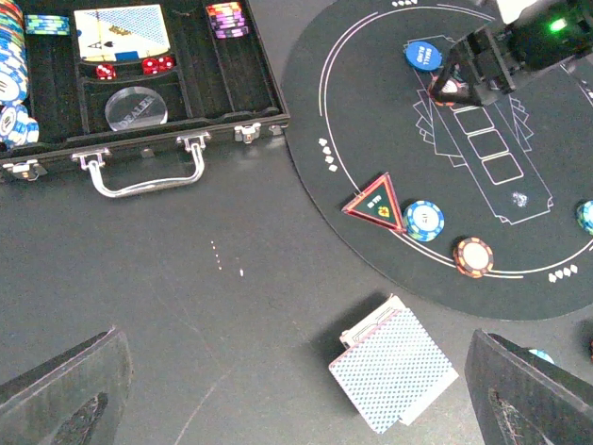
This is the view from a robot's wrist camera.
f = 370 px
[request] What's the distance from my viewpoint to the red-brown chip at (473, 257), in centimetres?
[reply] 38.1 cm
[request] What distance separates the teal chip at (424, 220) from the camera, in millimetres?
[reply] 384 mm
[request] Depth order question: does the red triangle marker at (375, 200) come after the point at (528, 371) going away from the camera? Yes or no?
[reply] Yes
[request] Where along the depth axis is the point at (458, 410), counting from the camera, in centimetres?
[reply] 33.4 cm
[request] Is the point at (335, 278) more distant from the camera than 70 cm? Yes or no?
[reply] No
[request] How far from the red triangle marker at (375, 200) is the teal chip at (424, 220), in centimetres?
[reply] 5.4 cm
